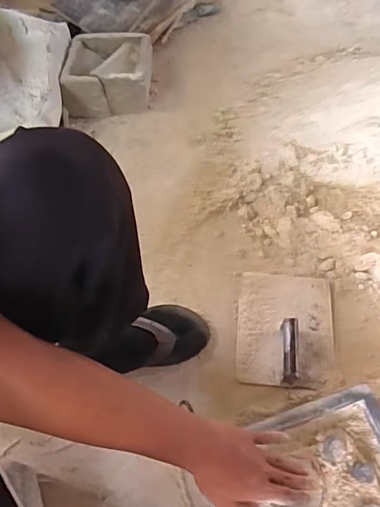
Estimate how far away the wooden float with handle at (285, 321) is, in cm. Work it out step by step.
Edge pixels: (285, 275), (285, 387)
True span ≈ 19.7 cm
Span in the image = 387 − 275 = 112 px
Focal length ≈ 440 px
Distance = focal length × true span / span in the image = 440 × 19.7 / 112 = 77.4 cm
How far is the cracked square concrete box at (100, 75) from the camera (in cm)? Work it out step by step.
Edge pixels: (60, 76), (151, 76)
True span ≈ 22.5 cm
Span in the image = 151 − 60 = 91 px
Distance = focal length × true span / span in the image = 440 × 22.5 / 91 = 108.8 cm
